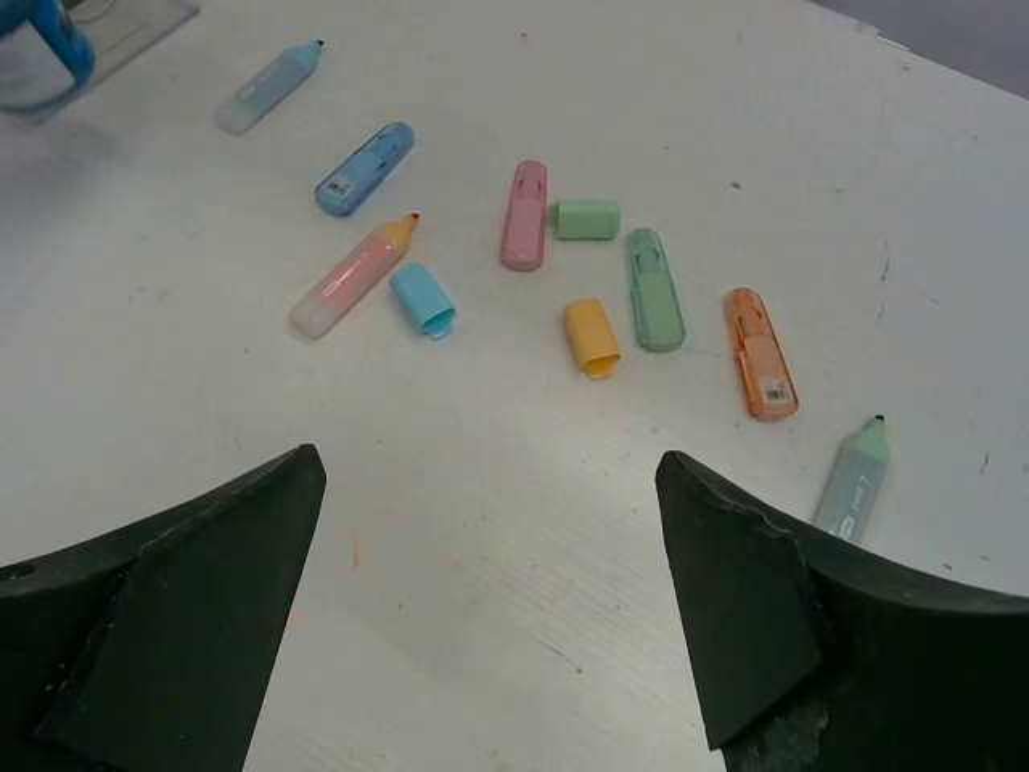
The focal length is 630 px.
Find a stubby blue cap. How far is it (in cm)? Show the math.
Position in the image: (420, 293)
Endpoints: (403, 269), (446, 334)
Size in pixels = sqrt((446 - 403)**2 + (334 - 269)**2) = 78 px
Physical size ~ 4.6 cm
Depth = focal length * physical size / size in pixels = 630 * 4.6 / 78 = 37.2 cm
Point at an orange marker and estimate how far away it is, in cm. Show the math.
Position in the image: (769, 390)
Endpoints: (739, 358), (780, 348)
Size in pixels = sqrt((780 - 739)**2 + (358 - 348)**2) = 42 px
Physical size ~ 2.4 cm
Depth = focal length * physical size / size in pixels = 630 * 2.4 / 42 = 36.0 cm
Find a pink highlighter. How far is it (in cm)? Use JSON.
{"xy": [526, 208], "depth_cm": 39.7}
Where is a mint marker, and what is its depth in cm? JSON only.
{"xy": [859, 473], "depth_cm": 33.2}
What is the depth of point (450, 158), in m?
0.429
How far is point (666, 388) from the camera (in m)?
0.361
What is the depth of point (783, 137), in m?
0.454
